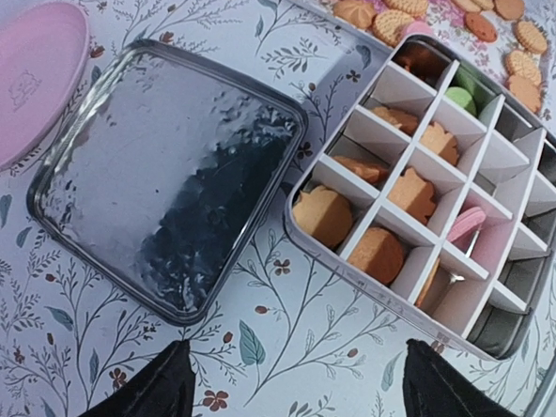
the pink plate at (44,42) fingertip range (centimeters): 38.1
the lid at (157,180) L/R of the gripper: left
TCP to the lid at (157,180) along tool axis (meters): 0.143
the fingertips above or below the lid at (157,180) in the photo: below
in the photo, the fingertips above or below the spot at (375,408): above
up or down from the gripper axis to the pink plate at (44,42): up
